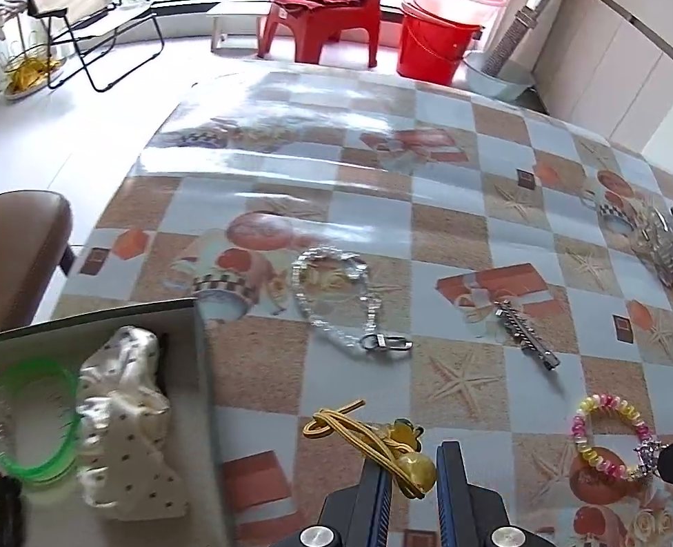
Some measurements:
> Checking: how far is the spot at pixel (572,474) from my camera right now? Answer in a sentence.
The range from the camera to the spot at pixel (572,474) is 22.2cm.
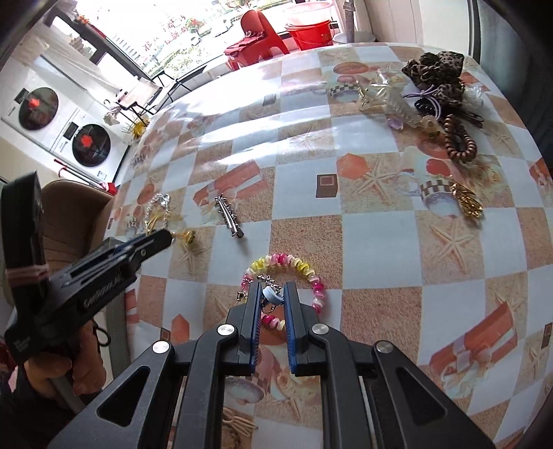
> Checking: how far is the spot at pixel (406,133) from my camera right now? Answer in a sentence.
The range from the camera to the spot at pixel (406,133) is 17.4cm.
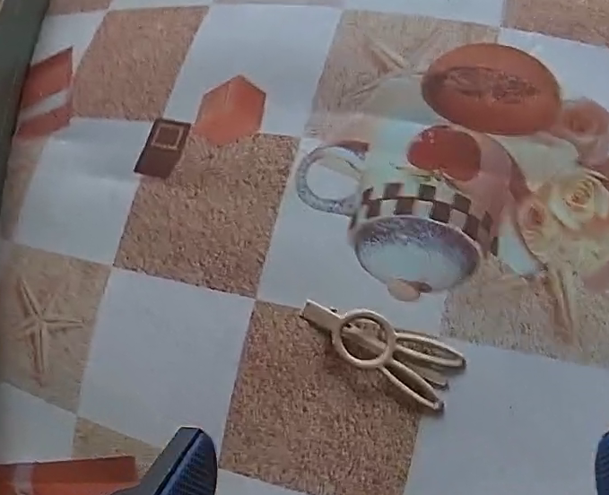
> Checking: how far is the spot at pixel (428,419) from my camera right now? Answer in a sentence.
The range from the camera to the spot at pixel (428,419) is 17.2cm.
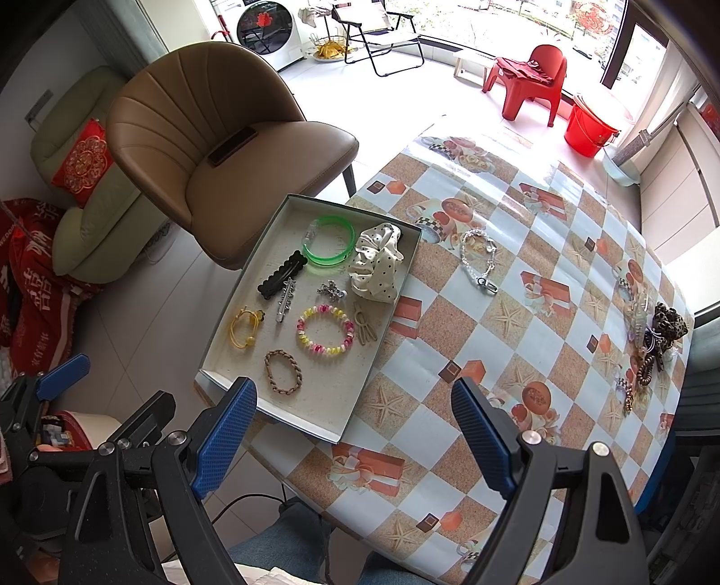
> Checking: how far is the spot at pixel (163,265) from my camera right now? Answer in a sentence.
The range from the camera to the spot at pixel (163,265) is 114.3cm.
